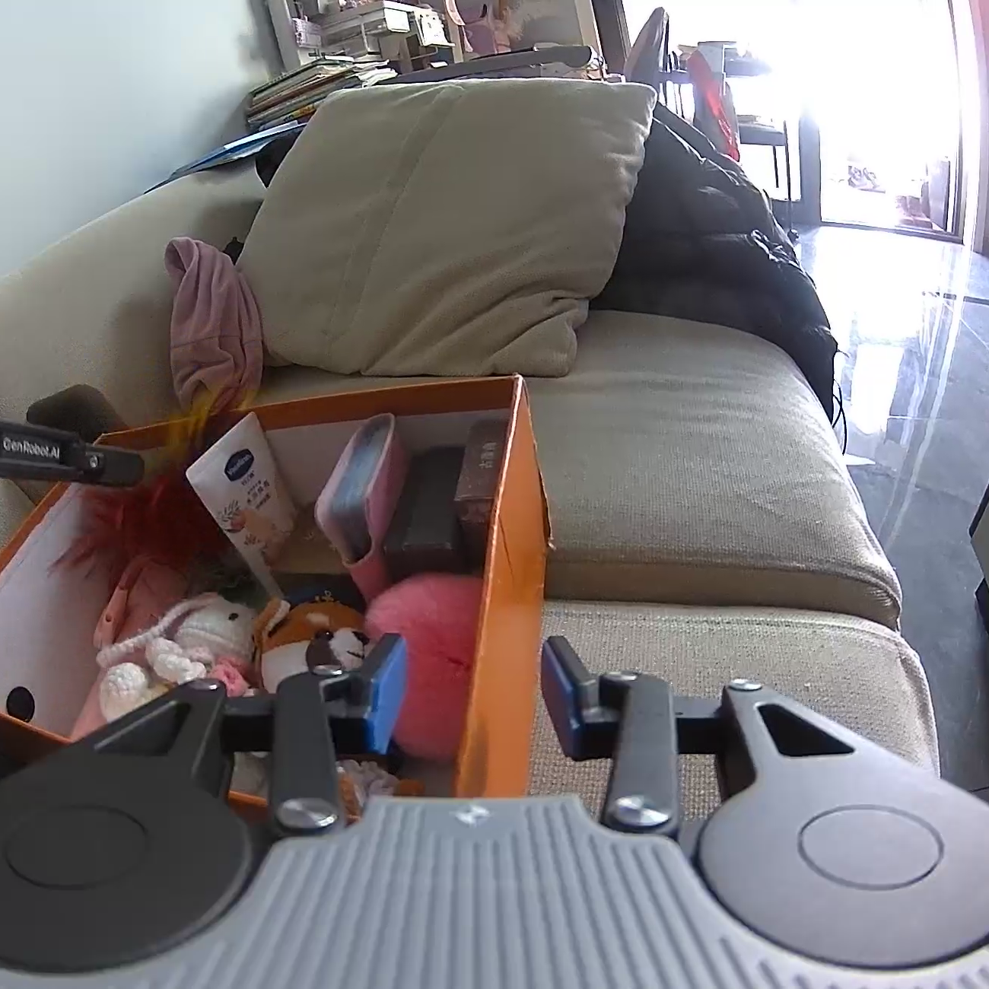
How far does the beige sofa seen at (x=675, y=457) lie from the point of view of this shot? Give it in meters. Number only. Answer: 0.381
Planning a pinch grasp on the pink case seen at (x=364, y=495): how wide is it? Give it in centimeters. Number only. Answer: 3.6
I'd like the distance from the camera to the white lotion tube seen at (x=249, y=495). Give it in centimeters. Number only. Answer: 30.2
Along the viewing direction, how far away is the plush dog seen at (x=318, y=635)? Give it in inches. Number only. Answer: 9.4
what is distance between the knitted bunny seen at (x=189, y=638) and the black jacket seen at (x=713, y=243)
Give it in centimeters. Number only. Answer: 58.6
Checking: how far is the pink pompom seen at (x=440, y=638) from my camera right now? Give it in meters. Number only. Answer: 0.218
